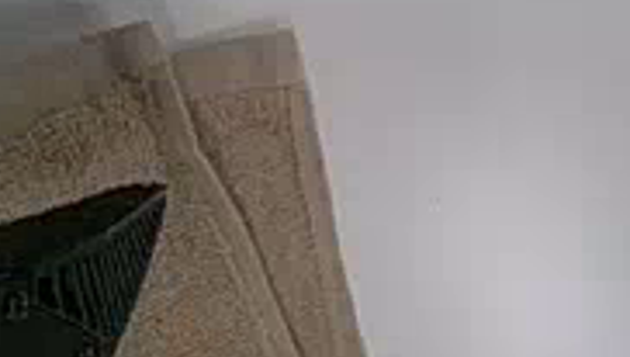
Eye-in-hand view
1. Tell me whether pixel column 507, row 105 is closer to the camera than the towel near column 250, row 175.
A) No
B) Yes
A)
2. What depth would a depth sensor at the camera report for pixel column 223, row 258?
A) 13.1 cm
B) 23.3 cm
B)
3. Say the depth of pixel column 420, row 29.
A) 12.7 cm
B) 26.5 cm
B)
